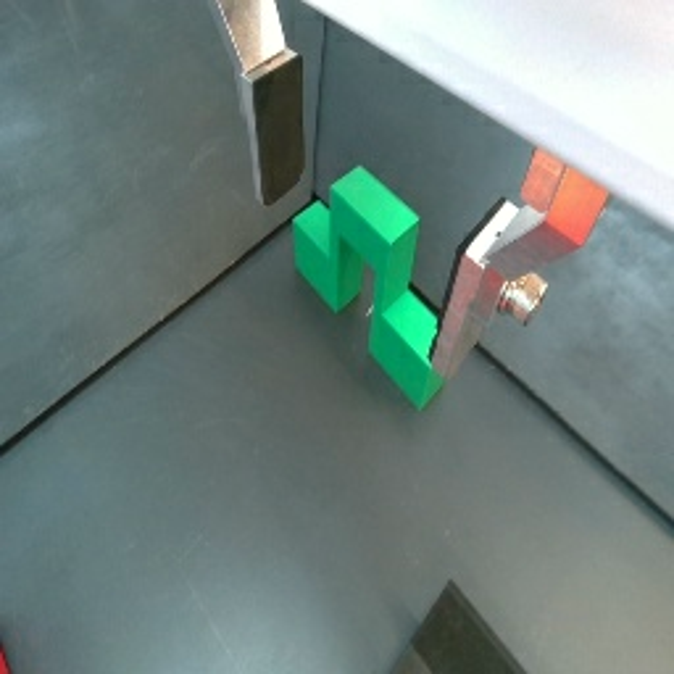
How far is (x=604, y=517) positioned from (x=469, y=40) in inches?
12.35

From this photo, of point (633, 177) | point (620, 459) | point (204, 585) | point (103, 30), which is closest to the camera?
point (633, 177)

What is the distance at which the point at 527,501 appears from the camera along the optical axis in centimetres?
29.8

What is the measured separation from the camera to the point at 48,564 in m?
0.273

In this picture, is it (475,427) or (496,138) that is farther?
(496,138)

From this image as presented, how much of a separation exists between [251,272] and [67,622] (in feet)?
0.815

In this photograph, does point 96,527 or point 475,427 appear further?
point 475,427

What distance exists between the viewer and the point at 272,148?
160 millimetres

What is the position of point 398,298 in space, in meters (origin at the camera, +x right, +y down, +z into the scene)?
(0.055, -0.024, 0.324)

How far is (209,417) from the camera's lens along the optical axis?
327 millimetres

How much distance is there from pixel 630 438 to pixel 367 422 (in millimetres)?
191

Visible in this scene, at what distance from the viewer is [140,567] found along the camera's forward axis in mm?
274

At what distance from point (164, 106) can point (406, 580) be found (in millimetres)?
344

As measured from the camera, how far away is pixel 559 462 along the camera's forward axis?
12.31 inches

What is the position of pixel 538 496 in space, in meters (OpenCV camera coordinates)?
(0.153, 0.086, 0.300)

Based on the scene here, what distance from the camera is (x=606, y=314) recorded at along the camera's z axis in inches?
12.02

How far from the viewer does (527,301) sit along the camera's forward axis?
111 millimetres

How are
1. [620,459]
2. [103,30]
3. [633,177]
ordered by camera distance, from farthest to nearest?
1. [103,30]
2. [620,459]
3. [633,177]

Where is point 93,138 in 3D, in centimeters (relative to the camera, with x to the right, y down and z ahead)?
(-18.9, -12.2, 32.8)

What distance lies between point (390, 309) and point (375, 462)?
0.290 feet

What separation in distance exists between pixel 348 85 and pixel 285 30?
75 millimetres

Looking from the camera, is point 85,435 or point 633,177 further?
point 85,435

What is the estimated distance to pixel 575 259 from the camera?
31.7 cm
